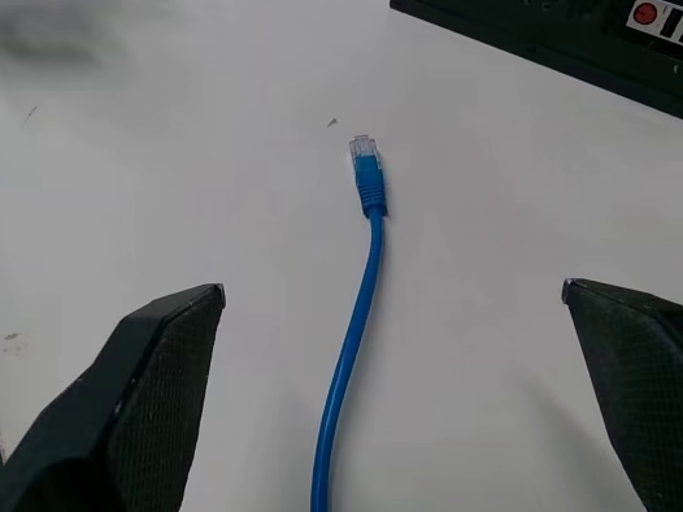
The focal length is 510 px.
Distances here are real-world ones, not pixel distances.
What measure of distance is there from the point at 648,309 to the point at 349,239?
0.132m

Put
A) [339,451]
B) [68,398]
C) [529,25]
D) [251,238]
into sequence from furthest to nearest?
[529,25], [251,238], [339,451], [68,398]

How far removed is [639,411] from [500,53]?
0.241 metres

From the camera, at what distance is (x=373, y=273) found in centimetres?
18.5

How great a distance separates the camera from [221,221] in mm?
209

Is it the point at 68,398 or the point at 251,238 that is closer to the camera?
the point at 68,398

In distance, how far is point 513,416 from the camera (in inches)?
5.98

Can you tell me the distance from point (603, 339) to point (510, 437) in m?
0.070

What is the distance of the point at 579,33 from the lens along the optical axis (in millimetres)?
248

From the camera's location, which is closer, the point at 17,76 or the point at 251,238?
the point at 251,238

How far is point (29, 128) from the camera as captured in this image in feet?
0.826

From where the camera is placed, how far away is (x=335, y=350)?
0.558 feet

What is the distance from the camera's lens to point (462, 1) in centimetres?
27.7

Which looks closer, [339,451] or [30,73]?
[339,451]

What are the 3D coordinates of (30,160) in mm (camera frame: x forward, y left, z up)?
(238, 146, 45)

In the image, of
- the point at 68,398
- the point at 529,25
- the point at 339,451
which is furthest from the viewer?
the point at 529,25

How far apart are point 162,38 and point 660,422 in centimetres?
30.2

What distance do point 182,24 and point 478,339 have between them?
24.9cm

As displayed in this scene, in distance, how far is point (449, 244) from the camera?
19.8 centimetres

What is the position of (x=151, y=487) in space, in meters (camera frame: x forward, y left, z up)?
(0.066, 0.025, -0.030)

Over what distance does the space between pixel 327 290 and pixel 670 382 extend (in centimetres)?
12.7

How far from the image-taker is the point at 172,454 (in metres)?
0.074

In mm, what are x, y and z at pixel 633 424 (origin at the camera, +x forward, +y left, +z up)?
(79, -45, -26)
